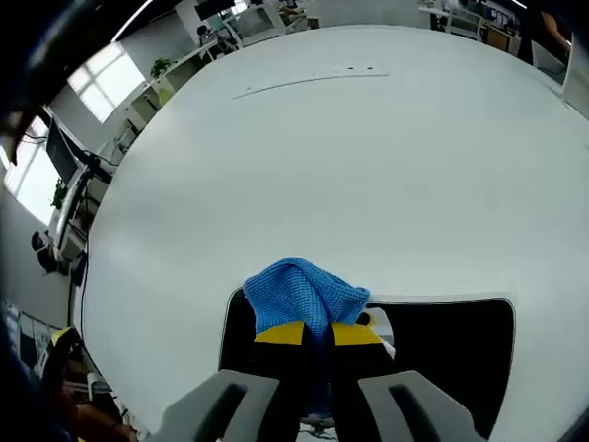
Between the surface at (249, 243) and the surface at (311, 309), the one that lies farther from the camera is the surface at (249, 243).
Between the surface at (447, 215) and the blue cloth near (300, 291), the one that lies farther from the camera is the surface at (447, 215).
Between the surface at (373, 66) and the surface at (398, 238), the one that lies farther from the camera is the surface at (373, 66).
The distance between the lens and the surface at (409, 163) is 16.6 cm.
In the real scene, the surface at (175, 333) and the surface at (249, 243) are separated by 12.0 cm, point to point.
